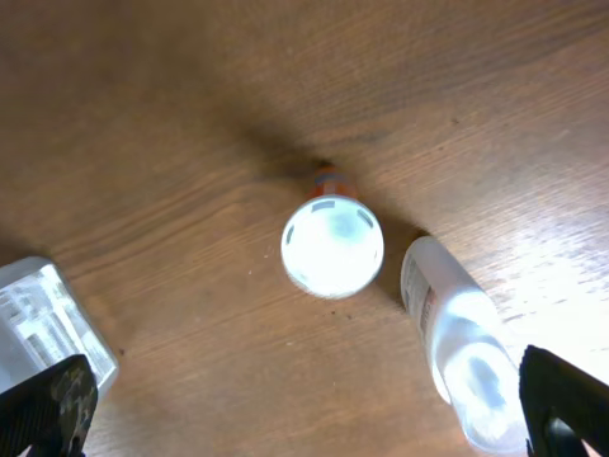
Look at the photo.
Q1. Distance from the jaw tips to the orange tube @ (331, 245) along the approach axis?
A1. 50 mm

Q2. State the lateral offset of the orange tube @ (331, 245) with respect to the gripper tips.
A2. right: 13 mm

